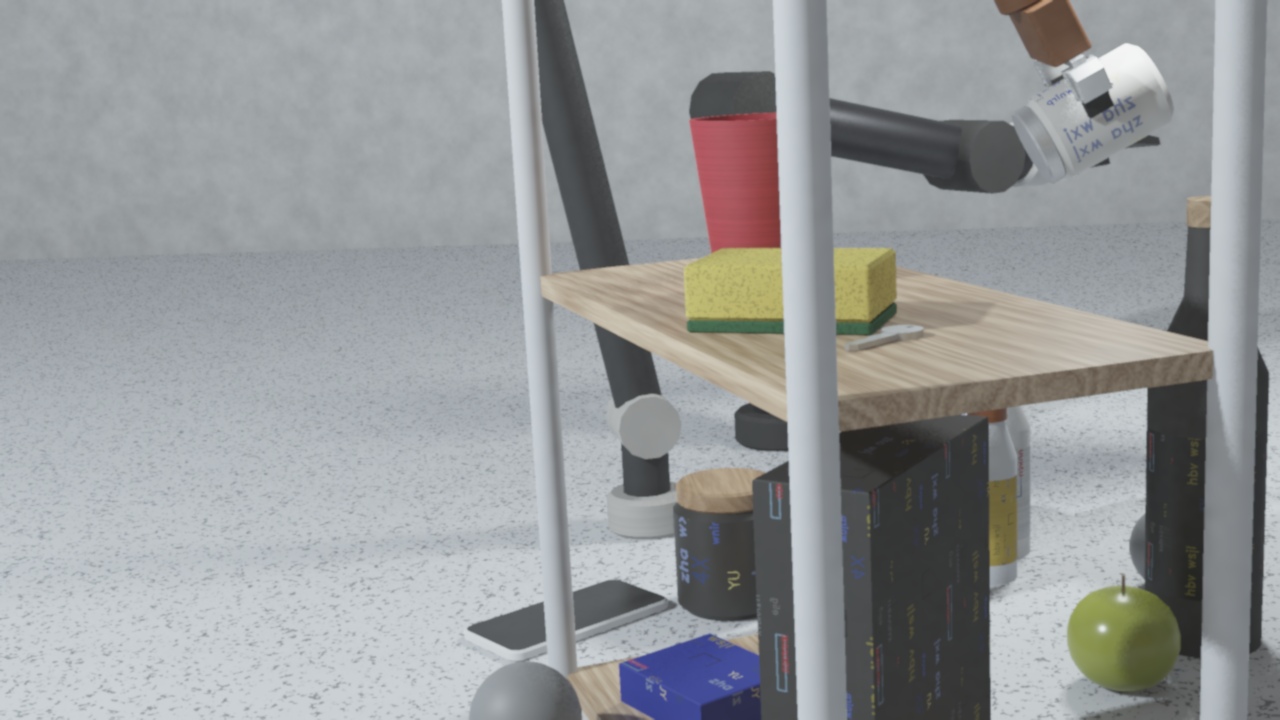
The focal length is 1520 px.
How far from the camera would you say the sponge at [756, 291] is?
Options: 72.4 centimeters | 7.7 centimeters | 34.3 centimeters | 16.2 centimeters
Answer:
72.4 centimeters
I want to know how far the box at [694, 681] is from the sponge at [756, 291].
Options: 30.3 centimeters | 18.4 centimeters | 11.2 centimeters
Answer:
30.3 centimeters
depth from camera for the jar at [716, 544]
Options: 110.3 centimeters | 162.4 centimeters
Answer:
110.3 centimeters
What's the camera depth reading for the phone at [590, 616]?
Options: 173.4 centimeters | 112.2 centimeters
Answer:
112.2 centimeters
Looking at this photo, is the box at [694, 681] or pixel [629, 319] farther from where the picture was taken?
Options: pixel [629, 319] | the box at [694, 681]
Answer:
the box at [694, 681]
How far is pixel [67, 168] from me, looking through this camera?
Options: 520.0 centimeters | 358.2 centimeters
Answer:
358.2 centimeters
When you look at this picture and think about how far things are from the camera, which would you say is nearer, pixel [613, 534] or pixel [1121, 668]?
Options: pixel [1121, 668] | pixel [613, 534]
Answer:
pixel [1121, 668]
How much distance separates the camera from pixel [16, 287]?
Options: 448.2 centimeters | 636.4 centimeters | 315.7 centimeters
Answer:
315.7 centimeters
